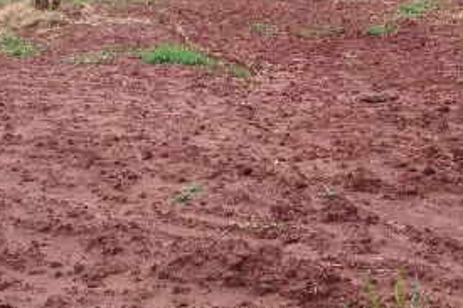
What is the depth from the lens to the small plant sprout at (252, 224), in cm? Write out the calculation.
Edge pixels: (228, 222), (282, 228)
Actual size parallel to the image plane ≈ 29.2 cm
Size in pixels = sqrt((282 - 228)^2 + (228 - 222)^2) = 54 px
Focal length ≈ 970 px
Distance from the camera = focal length * actual size / size in pixels = 970 * 29.2 / 54 = 524.5 cm
